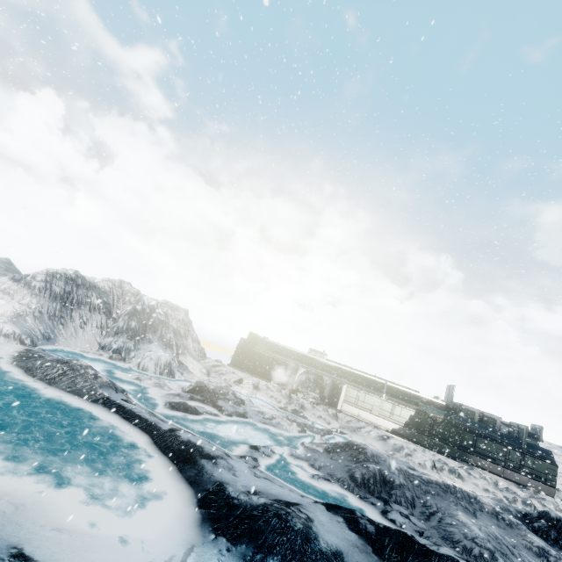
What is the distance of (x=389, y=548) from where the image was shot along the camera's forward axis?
314 inches

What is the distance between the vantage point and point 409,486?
1350 centimetres

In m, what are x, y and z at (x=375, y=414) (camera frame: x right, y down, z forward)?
(9.73, 13.71, 28.95)

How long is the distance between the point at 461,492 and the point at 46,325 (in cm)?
2676

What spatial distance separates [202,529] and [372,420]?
25925mm

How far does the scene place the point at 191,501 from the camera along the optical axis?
796 cm

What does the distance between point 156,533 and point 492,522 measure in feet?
50.0

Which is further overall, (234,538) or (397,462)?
(397,462)

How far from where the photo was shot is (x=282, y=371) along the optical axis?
33219 mm

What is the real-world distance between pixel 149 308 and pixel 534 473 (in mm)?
37595

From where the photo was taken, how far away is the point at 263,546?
669 centimetres

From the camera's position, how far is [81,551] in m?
5.41

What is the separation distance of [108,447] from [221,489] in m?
4.30

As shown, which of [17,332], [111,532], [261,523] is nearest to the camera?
[111,532]

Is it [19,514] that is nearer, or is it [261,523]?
[19,514]

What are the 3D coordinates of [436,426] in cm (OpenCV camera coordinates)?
(1503, 1401, 2709)

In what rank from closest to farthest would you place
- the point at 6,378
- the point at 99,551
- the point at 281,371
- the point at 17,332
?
the point at 99,551 → the point at 6,378 → the point at 17,332 → the point at 281,371

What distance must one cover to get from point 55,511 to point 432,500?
1466 cm

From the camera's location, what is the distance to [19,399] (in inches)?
423

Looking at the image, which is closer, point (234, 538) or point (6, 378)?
point (234, 538)

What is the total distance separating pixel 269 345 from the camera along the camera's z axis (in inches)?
1462

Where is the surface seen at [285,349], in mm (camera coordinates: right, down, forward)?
(628, 8962, 36531)

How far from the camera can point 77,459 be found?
27.7 ft
